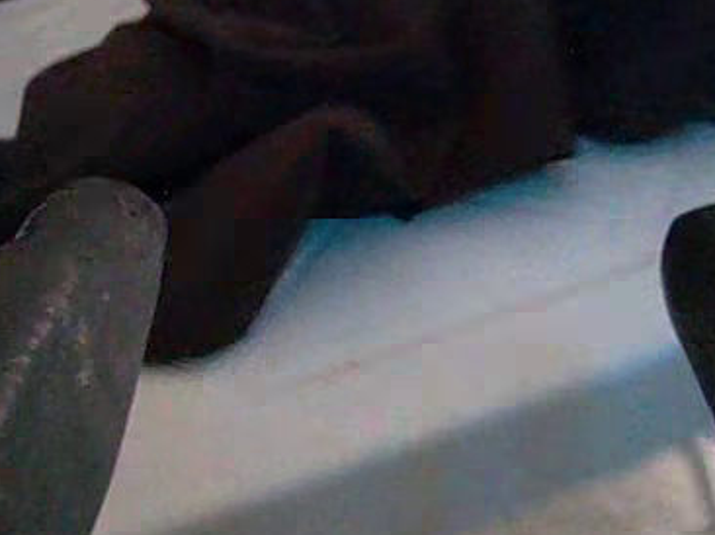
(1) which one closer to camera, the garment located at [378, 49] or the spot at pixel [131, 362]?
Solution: I'd say the spot at pixel [131, 362].
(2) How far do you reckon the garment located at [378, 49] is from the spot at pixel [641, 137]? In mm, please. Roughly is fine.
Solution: I get 90 mm.
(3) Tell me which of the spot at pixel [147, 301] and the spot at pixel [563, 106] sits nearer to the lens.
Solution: Should be the spot at pixel [147, 301].
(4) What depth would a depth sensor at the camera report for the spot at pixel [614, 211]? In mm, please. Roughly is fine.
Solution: Estimated at 229 mm.
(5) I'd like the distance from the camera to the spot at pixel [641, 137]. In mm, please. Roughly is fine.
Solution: Somewhere near 253 mm.
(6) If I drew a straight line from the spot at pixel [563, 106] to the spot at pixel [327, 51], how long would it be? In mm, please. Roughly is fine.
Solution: I get 78 mm.
